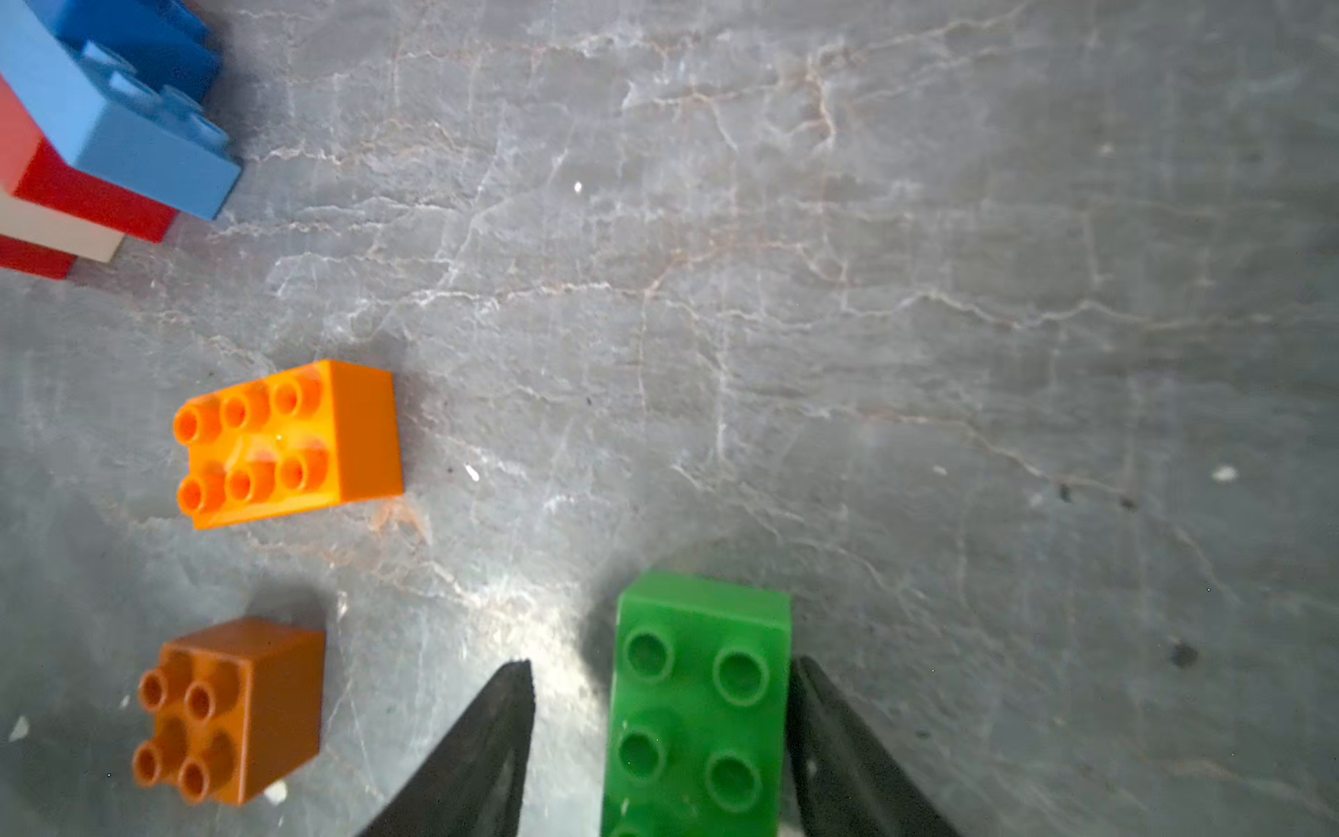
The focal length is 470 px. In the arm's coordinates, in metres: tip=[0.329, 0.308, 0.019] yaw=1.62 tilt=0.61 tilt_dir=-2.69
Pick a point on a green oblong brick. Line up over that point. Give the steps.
Green oblong brick: at (699, 695)
Spot straight below the gripper: (659, 684)
Offset right in the picture ≈ 0.010 m
Offset up in the picture ≈ 0.004 m
Picture right, in the arm's axes = (cos(yaw), sin(yaw)) = (cos(1.62), sin(1.62)) = (-0.049, 0.999)
Picture up, in the arm's axes = (-sin(yaw), cos(yaw)) = (-0.999, -0.049)
Move = offset right · picture right + offset up · picture up = 0.010 · (-0.049, 0.999) + 0.004 · (-0.999, -0.049) = (-0.004, 0.010) m
Target = tip + move = (0.329, 0.308) + (-0.004, 0.010) = (0.325, 0.318) m
Length of the move = √((-0.004)² + 0.010²) = 0.011 m
Lined up before the move (within 0.02 m)? 0.011 < 0.02, so yes
